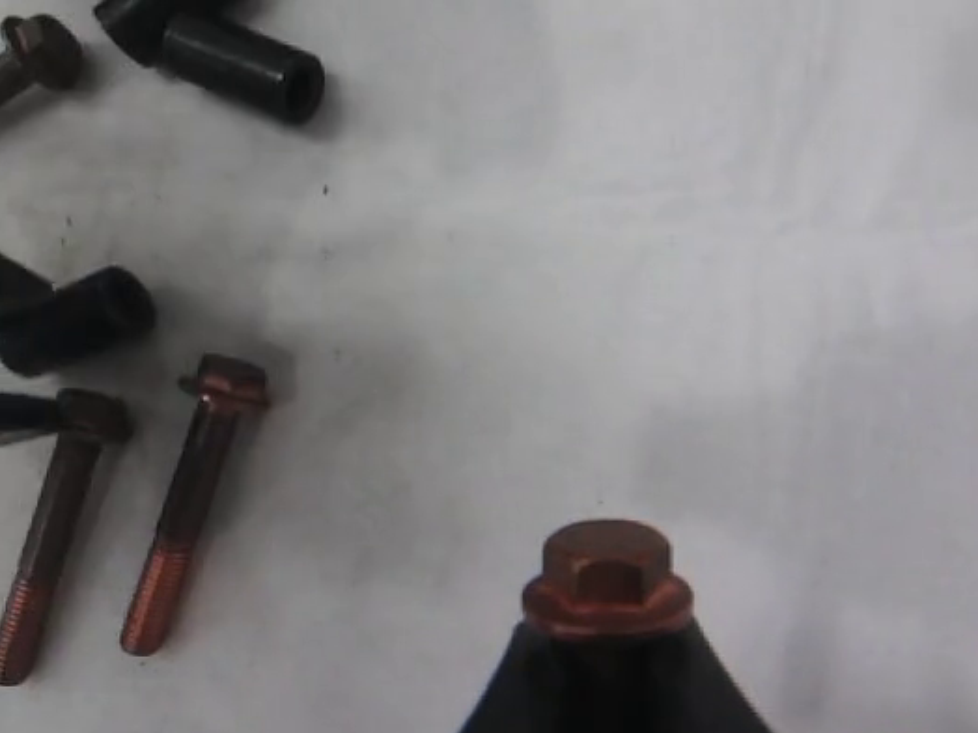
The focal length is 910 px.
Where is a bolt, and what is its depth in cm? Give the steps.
Pixel: (226, 383)
Edge pixels: (121, 633), (238, 361)
Apparent size = √((238 - 121)² + (633 - 361)²) = 296 px
Physical size ≈ 6.9 cm
Depth = focal length × physical size / apparent size = 910 × 6.9 / 296 = 21.2 cm
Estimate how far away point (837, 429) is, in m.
0.188
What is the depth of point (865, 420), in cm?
18.7
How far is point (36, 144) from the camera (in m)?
0.224
